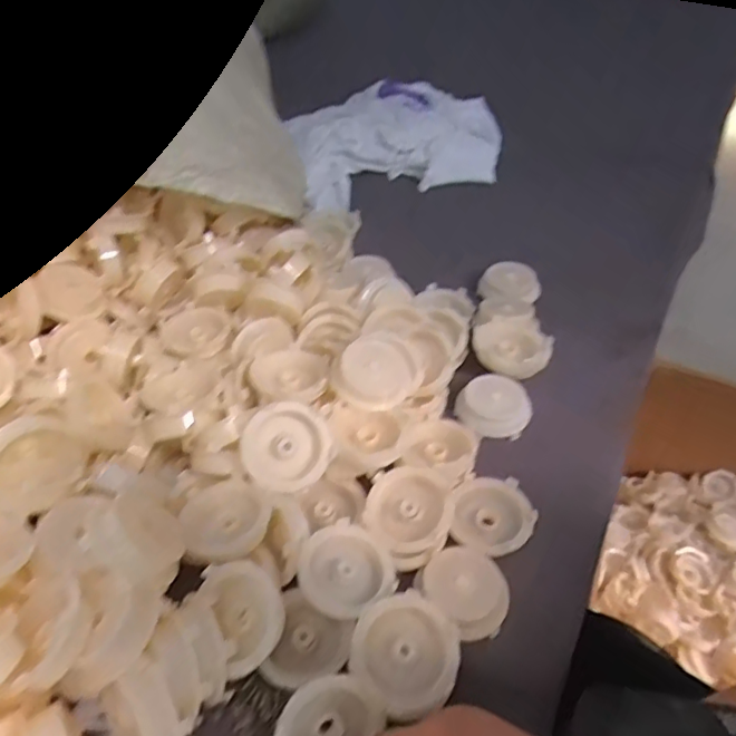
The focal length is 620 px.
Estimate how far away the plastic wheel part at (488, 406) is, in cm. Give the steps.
Edges: (454, 407), (532, 407)
True span ≈ 5.8 cm
Apparent span = 532 - 454 = 78 px
Distance from the camera = focal length · true span / apparent span = 620 · 5.8 / 78 = 46.1 cm
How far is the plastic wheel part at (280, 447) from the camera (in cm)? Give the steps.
Edges: (239, 445), (332, 445)
True span ≈ 5.7 cm
Apparent span = 332 - 239 = 93 px
Distance from the camera = focal length · true span / apparent span = 620 · 5.7 / 93 = 38.0 cm
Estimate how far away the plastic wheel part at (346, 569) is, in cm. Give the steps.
Edges: (314, 532), (367, 604)
True span ≈ 5.0 cm
Apparent span = √((367 - 314)² + (604 - 532)²) = 89 px
Distance from the camera = focal length · true span / apparent span = 620 · 5.0 / 89 = 34.8 cm
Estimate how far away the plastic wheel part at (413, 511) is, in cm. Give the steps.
Edges: (362, 514), (452, 513)
True span ≈ 5.5 cm
Apparent span = √((452 - 362)² + (514 - 513)²) = 90 px
Distance from the camera = focal length · true span / apparent span = 620 · 5.5 / 90 = 37.9 cm
